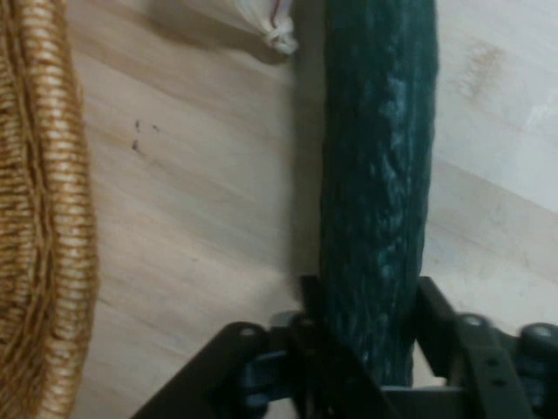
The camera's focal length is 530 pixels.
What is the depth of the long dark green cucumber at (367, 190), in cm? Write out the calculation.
Real size: about 3.3 cm
Endpoints: (323, 190), (427, 192)
Apparent size = sqrt((427 - 323)^2 + (192 - 190)^2) = 104 px
Depth = focal length * real size / apparent size = 530 * 3.3 / 104 = 16.8 cm
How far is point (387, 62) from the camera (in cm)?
16.0
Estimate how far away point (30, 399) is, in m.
0.202
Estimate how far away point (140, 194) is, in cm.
21.2
